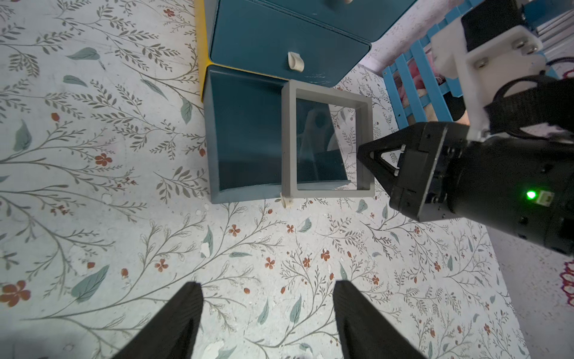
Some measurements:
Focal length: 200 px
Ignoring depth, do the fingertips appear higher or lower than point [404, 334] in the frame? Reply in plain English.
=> In the frame, the fingertips appear higher than point [404, 334].
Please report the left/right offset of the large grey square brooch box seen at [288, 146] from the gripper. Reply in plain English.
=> 15 millimeters right to line up with the large grey square brooch box seen at [288, 146].
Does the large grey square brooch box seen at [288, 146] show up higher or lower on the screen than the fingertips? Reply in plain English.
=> In the picture, the large grey square brooch box seen at [288, 146] appears higher than the fingertips.
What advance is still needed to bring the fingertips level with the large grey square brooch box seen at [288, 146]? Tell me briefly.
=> About 123 millimeters.
